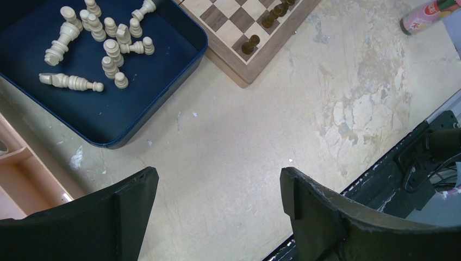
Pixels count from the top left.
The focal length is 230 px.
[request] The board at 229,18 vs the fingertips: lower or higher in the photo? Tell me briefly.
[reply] In the photo, the board at 229,18 appears higher than the fingertips.
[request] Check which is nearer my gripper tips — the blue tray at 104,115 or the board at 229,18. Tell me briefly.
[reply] Nearer: the blue tray
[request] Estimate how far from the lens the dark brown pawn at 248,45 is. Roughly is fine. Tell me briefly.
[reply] 13 inches or so.
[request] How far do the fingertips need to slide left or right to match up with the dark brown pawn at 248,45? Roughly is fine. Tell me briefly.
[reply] Best guess: 1 inch right.
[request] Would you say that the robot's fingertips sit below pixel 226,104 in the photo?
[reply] Yes.
